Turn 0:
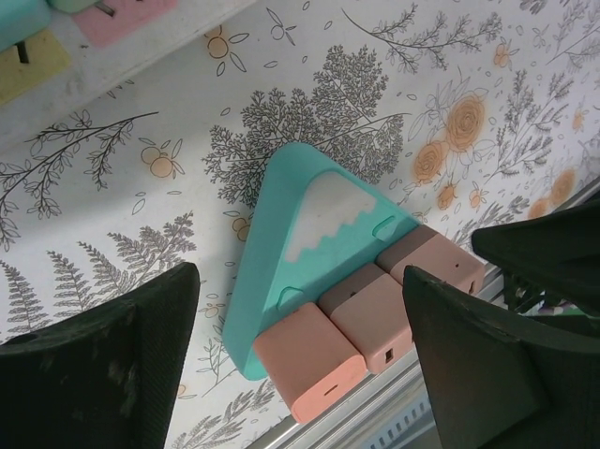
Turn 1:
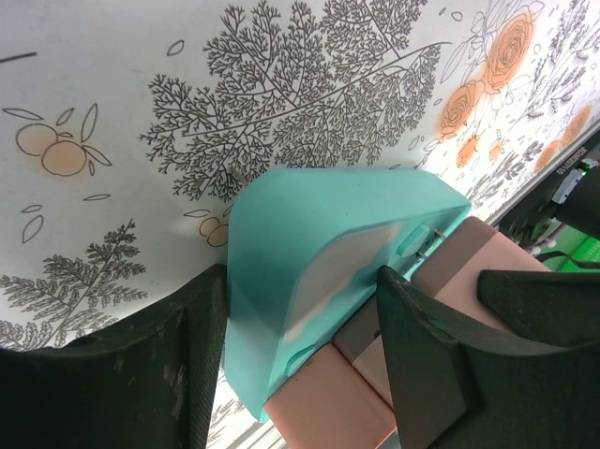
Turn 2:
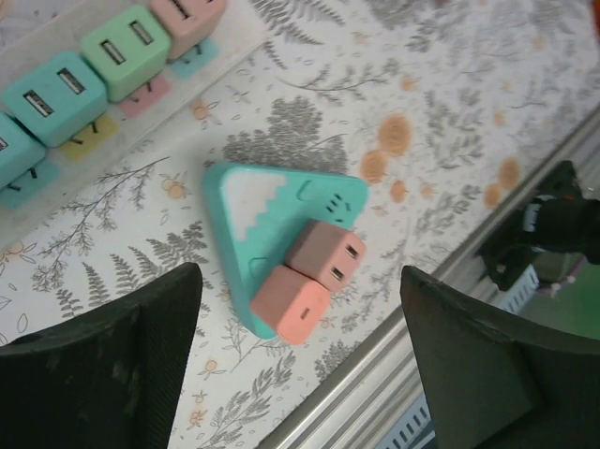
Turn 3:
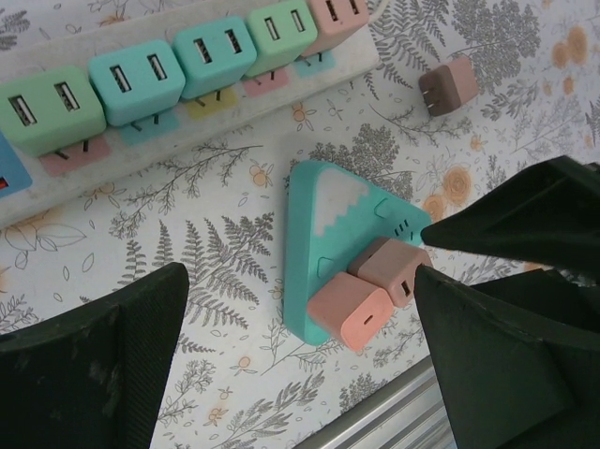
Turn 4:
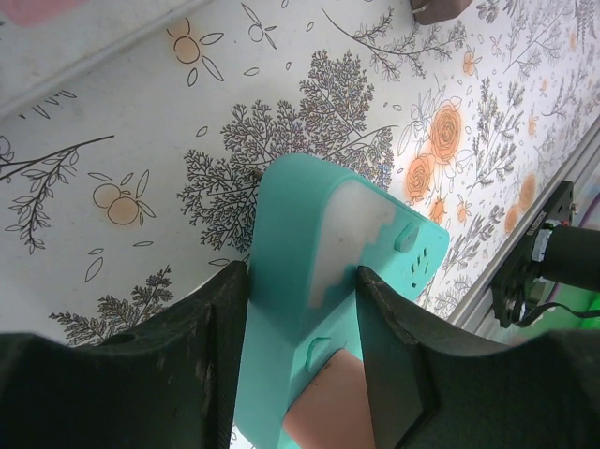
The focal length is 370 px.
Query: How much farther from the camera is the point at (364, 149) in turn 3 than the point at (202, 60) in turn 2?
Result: 0.079 m
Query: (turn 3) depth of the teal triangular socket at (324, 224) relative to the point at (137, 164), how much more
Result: ~0.038 m
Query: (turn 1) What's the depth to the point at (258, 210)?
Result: ~0.112 m
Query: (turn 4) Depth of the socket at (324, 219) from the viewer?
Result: ~0.117 m
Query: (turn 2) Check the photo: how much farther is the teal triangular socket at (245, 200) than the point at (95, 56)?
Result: ~0.069 m
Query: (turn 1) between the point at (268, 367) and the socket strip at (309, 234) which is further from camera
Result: The point at (268, 367)
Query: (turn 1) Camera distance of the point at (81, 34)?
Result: ~0.083 m
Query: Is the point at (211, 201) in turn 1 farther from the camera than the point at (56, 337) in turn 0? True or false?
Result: True
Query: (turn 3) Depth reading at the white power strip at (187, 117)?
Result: ~0.226 m
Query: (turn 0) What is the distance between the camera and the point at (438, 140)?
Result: ~0.258 m
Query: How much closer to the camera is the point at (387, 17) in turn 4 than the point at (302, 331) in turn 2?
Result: 0.047 m
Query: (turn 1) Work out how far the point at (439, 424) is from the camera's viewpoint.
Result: ~0.073 m
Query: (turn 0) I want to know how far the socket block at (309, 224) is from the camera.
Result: ~0.173 m
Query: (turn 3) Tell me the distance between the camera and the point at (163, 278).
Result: ~0.125 m
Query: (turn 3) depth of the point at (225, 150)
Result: ~0.268 m
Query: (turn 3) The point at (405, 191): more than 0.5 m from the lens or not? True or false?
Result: False
